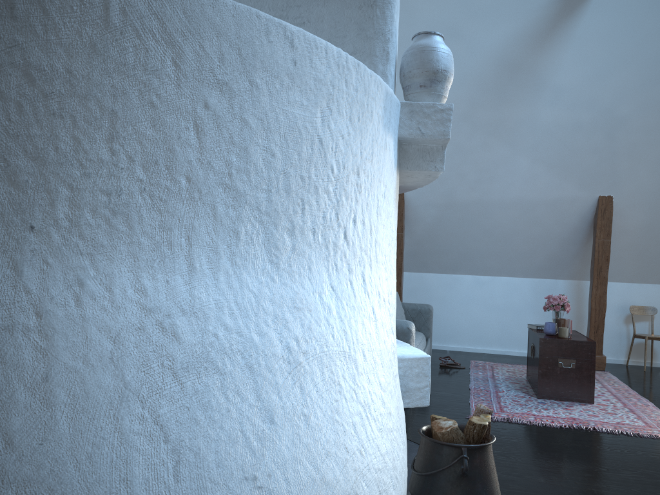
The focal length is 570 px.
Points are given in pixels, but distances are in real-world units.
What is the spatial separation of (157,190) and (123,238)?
12 cm

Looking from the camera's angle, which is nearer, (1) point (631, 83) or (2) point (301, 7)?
(2) point (301, 7)

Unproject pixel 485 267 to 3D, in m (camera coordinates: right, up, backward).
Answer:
(1.91, -0.24, -7.00)

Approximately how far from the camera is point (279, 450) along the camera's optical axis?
1109 millimetres

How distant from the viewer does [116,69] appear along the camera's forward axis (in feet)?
3.77

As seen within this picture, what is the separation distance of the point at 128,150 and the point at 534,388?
4.46 meters

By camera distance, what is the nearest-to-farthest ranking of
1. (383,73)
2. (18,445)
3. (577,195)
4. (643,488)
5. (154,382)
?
(18,445) < (154,382) < (383,73) < (643,488) < (577,195)

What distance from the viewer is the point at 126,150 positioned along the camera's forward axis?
116cm

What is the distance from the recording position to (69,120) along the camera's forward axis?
3.64 ft

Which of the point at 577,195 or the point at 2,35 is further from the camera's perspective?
the point at 577,195

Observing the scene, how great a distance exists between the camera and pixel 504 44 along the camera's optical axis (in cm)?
533

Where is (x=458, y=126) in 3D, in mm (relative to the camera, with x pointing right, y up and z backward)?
(1334, 1260, -5929)

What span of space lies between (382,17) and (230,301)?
1312 millimetres

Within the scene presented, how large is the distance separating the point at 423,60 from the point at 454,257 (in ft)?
16.9

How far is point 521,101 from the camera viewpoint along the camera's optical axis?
5.63 m

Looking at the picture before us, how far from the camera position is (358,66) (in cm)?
164

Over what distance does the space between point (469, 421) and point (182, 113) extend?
175 cm

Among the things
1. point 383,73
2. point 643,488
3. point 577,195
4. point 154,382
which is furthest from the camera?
point 577,195

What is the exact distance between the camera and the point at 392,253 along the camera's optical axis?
1987 millimetres

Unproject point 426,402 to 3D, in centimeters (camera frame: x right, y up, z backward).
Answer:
(38, -62, -228)

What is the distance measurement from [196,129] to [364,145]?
59 centimetres

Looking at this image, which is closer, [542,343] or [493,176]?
[542,343]

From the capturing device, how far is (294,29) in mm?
1421
